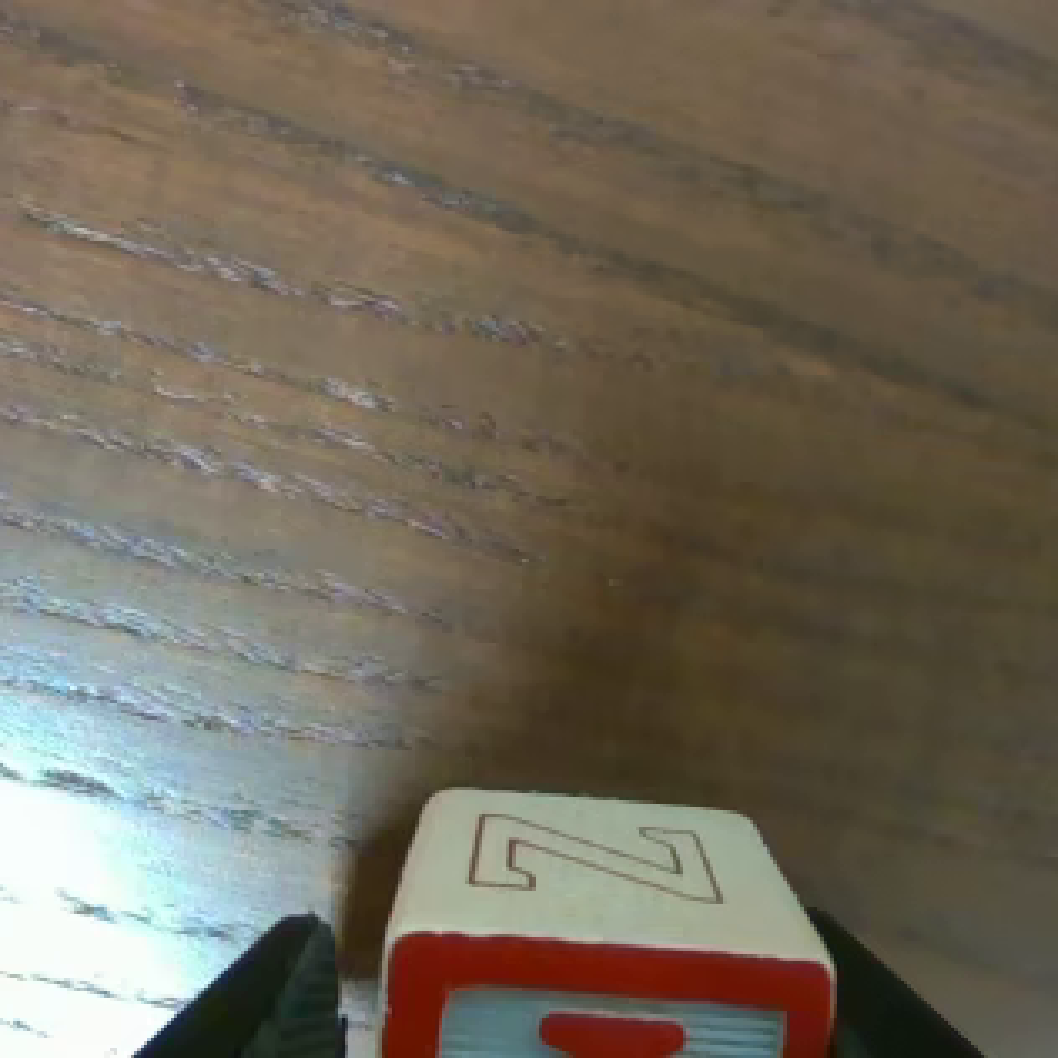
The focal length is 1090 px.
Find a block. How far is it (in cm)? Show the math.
Pixel: (604, 989)
Endpoints: (381, 995), (833, 1017)
Size in pixels = sqrt((833 - 381)**2 + (1017 - 995)**2) = 453 px
Real size ~ 3.1 cm
Depth = focal length * real size / size in pixels = 1090 * 3.1 / 453 = 7.5 cm
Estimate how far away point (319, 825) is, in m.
0.100
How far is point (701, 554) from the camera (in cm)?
9.7
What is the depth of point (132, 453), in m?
0.095
